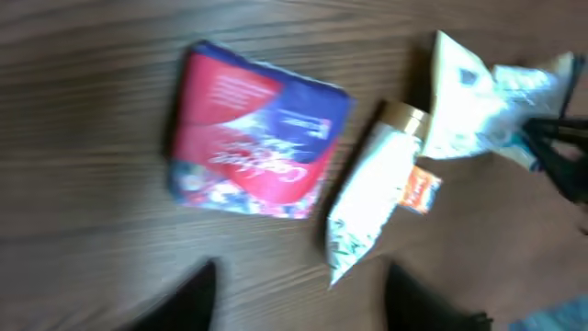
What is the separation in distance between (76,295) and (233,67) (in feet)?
0.866

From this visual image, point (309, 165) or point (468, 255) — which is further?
point (468, 255)

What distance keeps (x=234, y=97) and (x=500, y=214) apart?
481mm

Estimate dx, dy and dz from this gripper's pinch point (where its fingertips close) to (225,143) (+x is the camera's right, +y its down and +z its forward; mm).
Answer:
(-51, -50, 124)

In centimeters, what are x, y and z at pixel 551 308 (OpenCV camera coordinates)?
(59.8, 33.2, 69.1)

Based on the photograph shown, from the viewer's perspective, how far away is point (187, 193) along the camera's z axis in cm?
22.8

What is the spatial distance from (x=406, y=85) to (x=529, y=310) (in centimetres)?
65.2

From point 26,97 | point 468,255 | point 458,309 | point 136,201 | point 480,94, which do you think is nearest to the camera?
point 26,97

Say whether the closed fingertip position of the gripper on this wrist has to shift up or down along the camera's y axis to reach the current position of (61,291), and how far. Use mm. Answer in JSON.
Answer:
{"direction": "down", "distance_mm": 82}

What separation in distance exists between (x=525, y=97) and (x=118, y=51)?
389 mm

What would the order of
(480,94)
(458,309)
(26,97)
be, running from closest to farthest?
(26,97)
(480,94)
(458,309)

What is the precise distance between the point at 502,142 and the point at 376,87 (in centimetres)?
14.9

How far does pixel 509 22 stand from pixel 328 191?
294mm

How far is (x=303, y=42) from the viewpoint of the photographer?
273mm

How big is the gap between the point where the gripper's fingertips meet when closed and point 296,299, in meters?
0.322

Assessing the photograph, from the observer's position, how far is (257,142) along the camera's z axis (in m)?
0.227

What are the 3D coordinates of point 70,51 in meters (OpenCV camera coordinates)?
(-0.165, -0.084, 0.216)

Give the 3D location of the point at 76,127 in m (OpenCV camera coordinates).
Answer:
(-0.174, -0.031, 0.234)

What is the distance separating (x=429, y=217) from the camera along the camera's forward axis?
42.1cm

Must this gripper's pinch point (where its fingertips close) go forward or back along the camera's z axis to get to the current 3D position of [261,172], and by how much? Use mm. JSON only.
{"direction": "forward", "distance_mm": 142}

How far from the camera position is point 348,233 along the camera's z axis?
1.055ft

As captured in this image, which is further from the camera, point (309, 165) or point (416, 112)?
point (416, 112)

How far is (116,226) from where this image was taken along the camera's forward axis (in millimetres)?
271

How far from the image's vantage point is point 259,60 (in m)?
0.265

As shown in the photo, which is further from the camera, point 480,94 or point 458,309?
point 458,309

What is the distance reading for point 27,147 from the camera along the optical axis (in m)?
0.227

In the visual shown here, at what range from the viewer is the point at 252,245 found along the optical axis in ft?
1.089
